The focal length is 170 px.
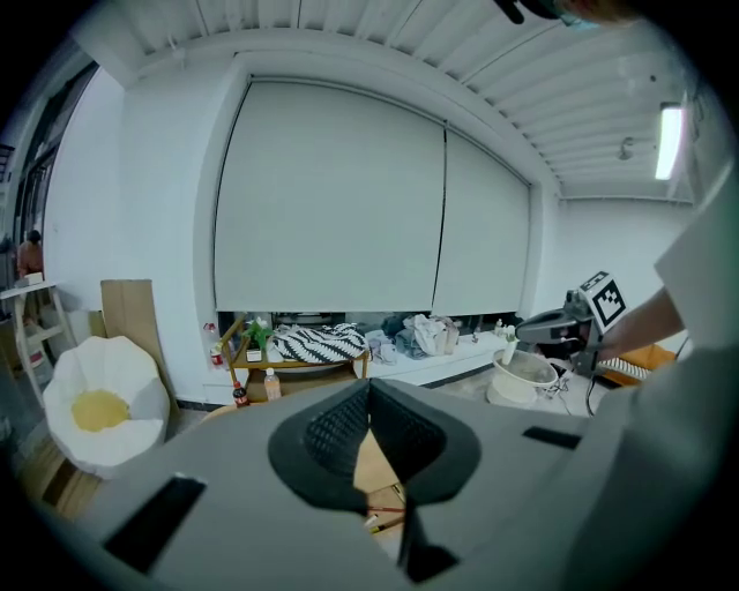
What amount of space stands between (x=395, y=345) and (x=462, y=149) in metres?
2.123

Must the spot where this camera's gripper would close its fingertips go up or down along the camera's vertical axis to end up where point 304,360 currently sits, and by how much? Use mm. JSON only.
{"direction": "down", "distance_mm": 240}

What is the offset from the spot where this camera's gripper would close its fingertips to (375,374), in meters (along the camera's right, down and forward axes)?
(0.033, 0.553, 1.171)

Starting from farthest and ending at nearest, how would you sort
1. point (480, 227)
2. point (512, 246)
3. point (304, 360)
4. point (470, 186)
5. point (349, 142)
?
point (512, 246), point (480, 227), point (470, 186), point (349, 142), point (304, 360)

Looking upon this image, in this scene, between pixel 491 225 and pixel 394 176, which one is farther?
pixel 491 225

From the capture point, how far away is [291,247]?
110.4 centimetres

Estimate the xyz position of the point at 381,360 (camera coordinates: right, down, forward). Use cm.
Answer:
(8.7, 50.5, 131.7)

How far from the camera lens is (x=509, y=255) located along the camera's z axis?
191.5 centimetres

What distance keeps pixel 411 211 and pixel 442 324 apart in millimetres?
1007

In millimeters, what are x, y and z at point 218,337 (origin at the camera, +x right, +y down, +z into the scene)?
(-1041, 284, 961)

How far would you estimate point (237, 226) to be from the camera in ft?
3.129

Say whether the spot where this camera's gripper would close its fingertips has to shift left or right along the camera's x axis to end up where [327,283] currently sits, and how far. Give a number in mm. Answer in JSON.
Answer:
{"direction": "left", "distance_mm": 320}

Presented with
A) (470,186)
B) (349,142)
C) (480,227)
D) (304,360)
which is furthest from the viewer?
(480,227)

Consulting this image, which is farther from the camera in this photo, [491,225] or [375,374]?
[491,225]

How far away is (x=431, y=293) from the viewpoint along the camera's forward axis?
1.567m

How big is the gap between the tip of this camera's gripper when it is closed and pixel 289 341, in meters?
0.813

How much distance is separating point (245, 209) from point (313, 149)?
635mm

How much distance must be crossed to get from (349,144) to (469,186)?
1.250m

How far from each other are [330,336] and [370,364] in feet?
1.668

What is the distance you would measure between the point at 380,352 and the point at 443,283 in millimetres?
883

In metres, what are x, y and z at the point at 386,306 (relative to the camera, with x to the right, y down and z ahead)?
(0.130, 0.084, 1.433)

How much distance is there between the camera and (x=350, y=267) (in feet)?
4.157

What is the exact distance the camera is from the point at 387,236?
1.310m

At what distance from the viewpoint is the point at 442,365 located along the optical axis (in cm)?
153.4

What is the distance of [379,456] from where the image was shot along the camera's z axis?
0.528 m

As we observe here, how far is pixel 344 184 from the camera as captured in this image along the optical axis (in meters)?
1.122

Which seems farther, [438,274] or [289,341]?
[438,274]
